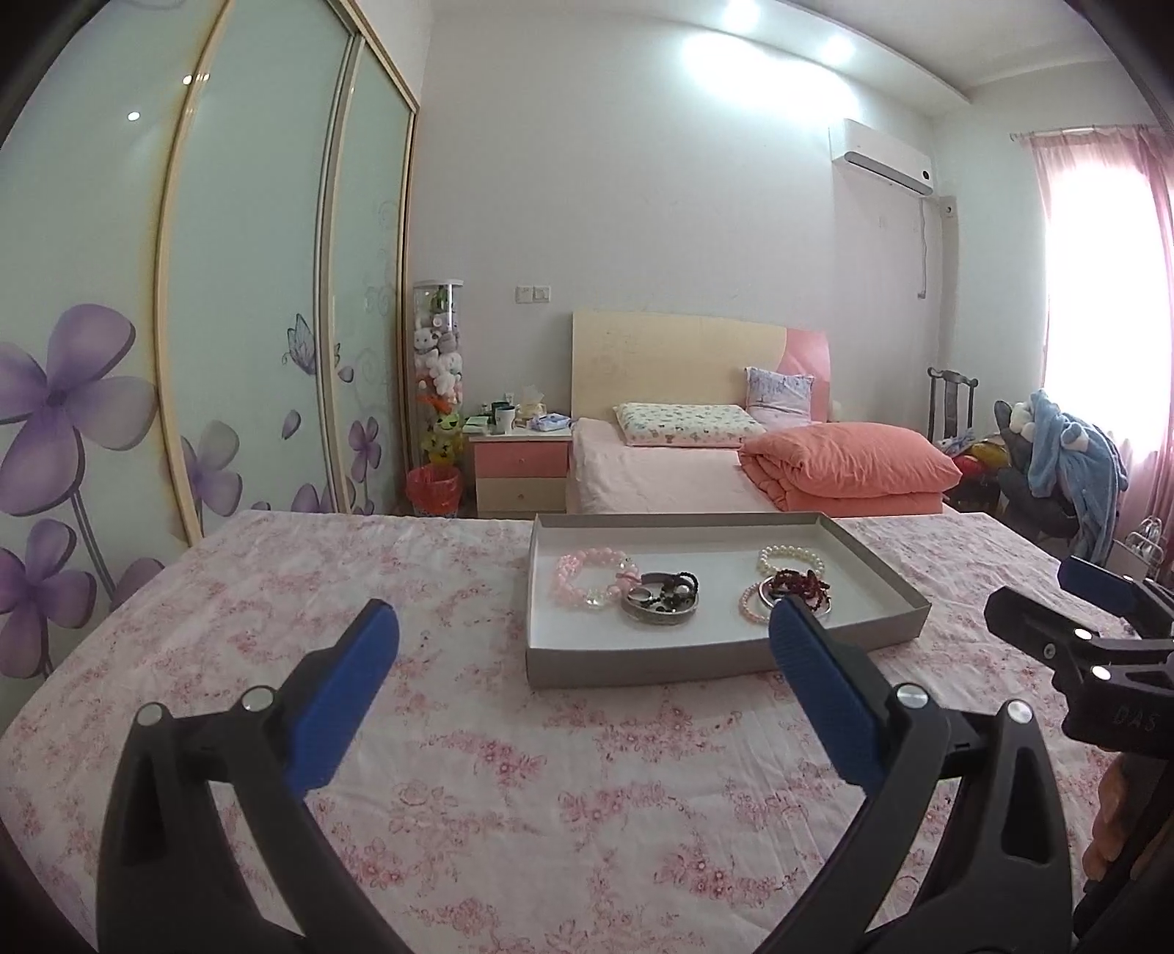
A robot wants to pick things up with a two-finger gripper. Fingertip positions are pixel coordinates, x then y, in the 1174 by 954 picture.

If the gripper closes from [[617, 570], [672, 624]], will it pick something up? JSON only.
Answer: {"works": false, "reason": "finger_hits_object"}

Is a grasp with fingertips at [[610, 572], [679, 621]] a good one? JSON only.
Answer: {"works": false, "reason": "too_narrow"}

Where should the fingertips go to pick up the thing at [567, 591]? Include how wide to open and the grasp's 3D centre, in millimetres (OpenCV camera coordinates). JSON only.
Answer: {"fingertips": [[640, 627], [644, 569]], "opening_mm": 90, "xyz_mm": [48, 98, 371]}

